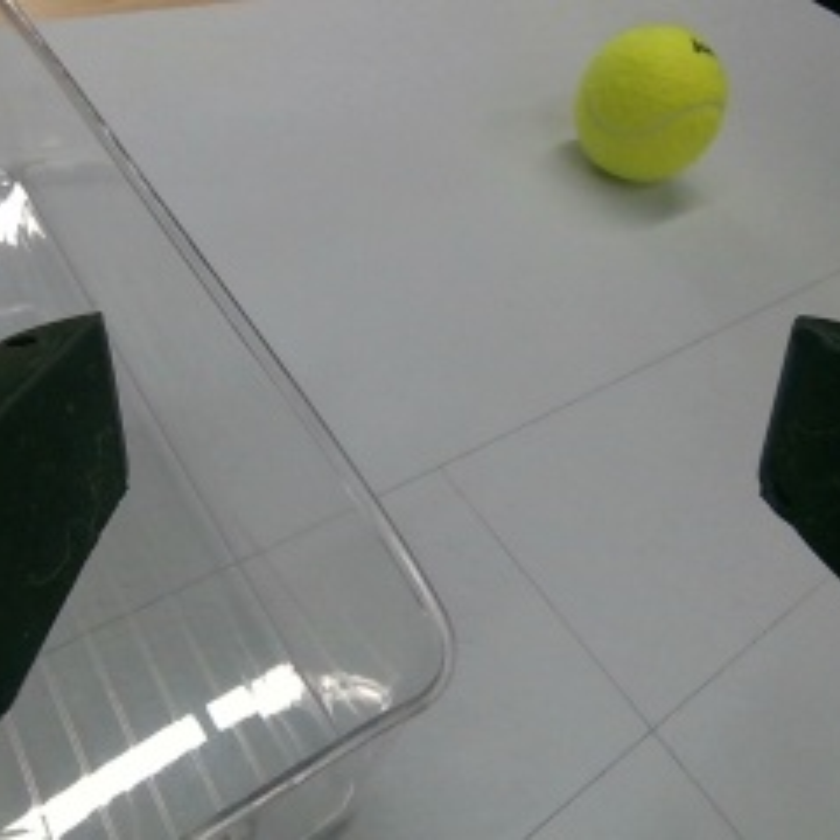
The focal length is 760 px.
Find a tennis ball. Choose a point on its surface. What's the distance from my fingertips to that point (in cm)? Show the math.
Where the fingertips would meet: pixel (428, 387), depth: about 10.8 cm
Tennis ball: pixel (649, 96), depth: about 31.7 cm
Ahead = object depth - fingertip depth = 31.7 - 10.8 = 20.9 cm
Right of the fingertips: about 10.2 cm
Down from the fingertips: about -13.1 cm
Straight-line distance = sqrt(ahead^2 + right^2 + down^2) = sqrt(20.9^2 + 10.2^2 + (-13.1)^2) = 26.7 cm
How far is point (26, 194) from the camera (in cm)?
26.8
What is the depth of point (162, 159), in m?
0.298
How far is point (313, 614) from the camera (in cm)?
18.9
